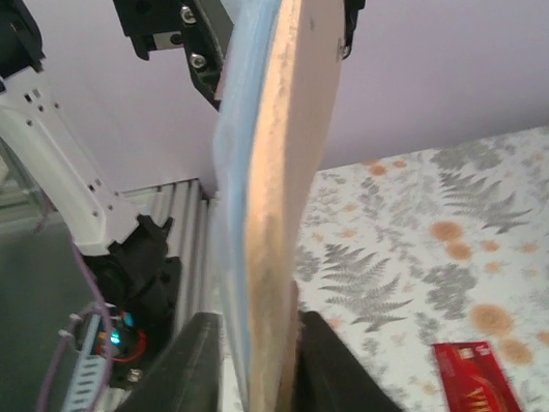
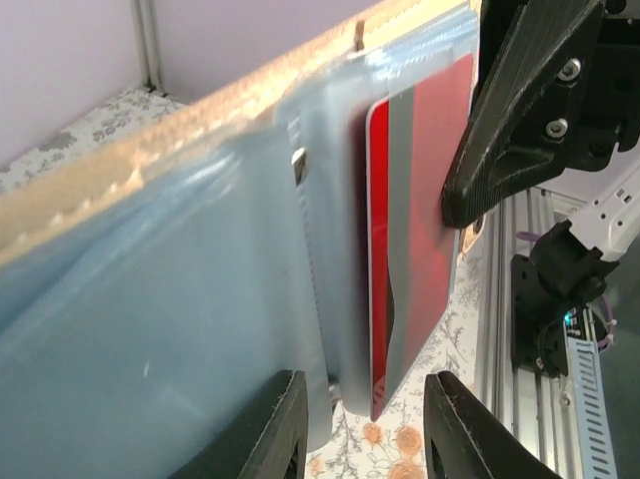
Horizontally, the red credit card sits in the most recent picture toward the right.
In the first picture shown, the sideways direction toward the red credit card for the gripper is right.
